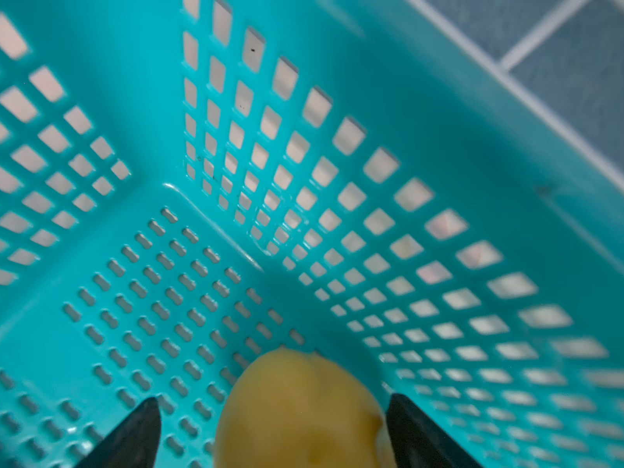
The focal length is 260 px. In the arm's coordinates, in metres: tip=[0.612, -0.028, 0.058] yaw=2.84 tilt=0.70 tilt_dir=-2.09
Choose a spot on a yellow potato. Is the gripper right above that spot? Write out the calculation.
Yellow potato: pixel (302, 416)
Where the gripper would land: (270, 408)
Gap right in the picture ≈ 0.010 m
Gap up in the picture ≈ -0.001 m
Picture right, in the arm's axes = (cos(yaw), sin(yaw)) = (cos(2.84), sin(2.84)) = (-0.955, 0.297)
Picture up, in the arm's axes = (-sin(yaw), cos(yaw)) = (-0.297, -0.955)
Move = gap right · picture right + gap up · picture up = 0.010 · (-0.955, 0.297) + (-0.001) · (-0.297, -0.955) = (-0.009, 0.004) m
New position = tip + move = (0.612, -0.028) + (-0.009, 0.004) = (0.603, -0.024) m
Length of the move = √((-0.009)² + 0.004²) = 0.010 m
Lined up (within 0.02 m)? 0.010 < 0.02, so yes
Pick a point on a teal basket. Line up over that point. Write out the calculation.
Teal basket: pixel (203, 184)
Where the gripper would land: (270, 408)
Gap right in the picture ≈ -0.030 m
Gap up in the picture ≈ 0.090 m
Picture right, in the arm's axes = (cos(yaw), sin(yaw)) = (cos(2.84), sin(2.84)) = (-0.955, 0.297)
Picture up, in the arm's axes = (-sin(yaw), cos(yaw)) = (-0.297, -0.955)
Move = gap right · picture right + gap up · picture up = -0.030 · (-0.955, 0.297) + 0.090 · (-0.297, -0.955) = (0.002, -0.095) m
New position = tip + move = (0.612, -0.028) + (0.002, -0.095) = (0.614, -0.123) m
Length of the move = √(0.002² + (-0.095)²) = 0.095 m
Already lined up (within 0.02 m)? 0.095 ≥ 0.02, so no
